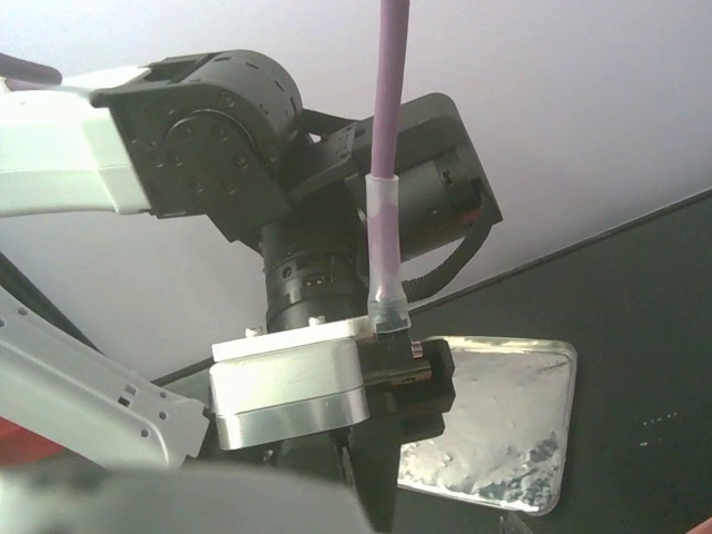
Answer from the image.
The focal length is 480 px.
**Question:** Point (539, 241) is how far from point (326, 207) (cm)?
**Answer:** 53.1

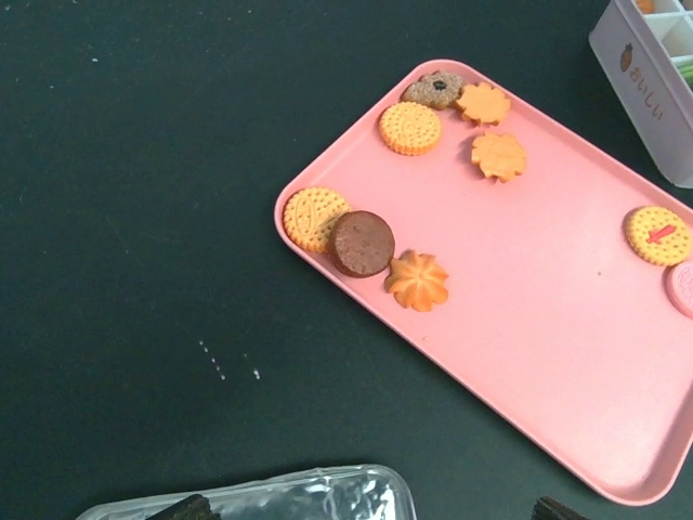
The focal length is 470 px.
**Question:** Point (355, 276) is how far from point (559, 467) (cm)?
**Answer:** 17.1

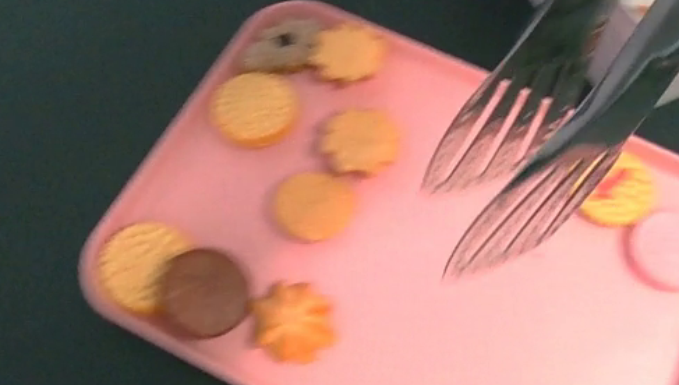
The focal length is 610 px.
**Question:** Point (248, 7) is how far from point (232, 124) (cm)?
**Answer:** 9.5

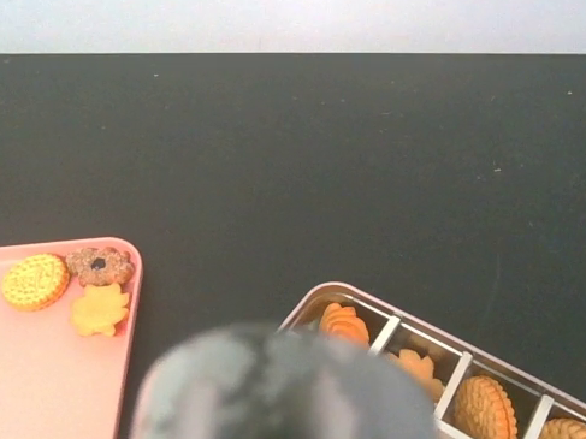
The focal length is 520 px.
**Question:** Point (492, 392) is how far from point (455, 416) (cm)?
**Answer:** 3.1

